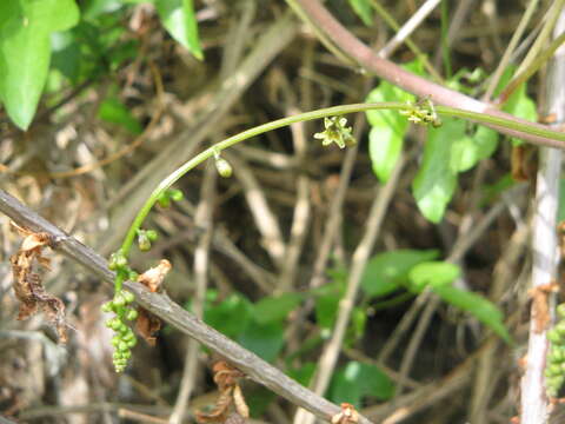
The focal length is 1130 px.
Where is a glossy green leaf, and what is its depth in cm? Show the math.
Pixel: (387, 126)
Edge pixels: (379, 179), (405, 65)
Span in the image = sqrt((405 - 379)^2 + (179 - 65)^2) = 117 px
Physical span ≈ 2.3 cm
Distance from the camera = focal length * physical span / span in the image = 1130 * 2.3 / 117 = 22.2 cm
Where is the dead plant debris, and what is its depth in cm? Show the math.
Pixel: (34, 283)
Edge pixels: (18, 225), (60, 342)
Span in the image = sqrt((60 - 18)^2 + (342 - 225)^2) = 124 px
Physical span ≈ 1.9 cm
Distance from the camera = focal length * physical span / span in the image = 1130 * 1.9 / 124 = 17.3 cm
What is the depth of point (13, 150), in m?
0.280
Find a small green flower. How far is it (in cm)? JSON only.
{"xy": [421, 112], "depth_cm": 17.2}
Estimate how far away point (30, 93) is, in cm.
20.5
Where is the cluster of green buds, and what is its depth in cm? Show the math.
Pixel: (121, 312)
Edge pixels: (120, 250), (121, 371)
Span in the image = sqrt((121 - 120)^2 + (371 - 250)^2) = 121 px
Physical span ≈ 1.8 cm
Distance from the camera = focal length * physical span / span in the image = 1130 * 1.8 / 121 = 16.8 cm
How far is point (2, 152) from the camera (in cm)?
28.5
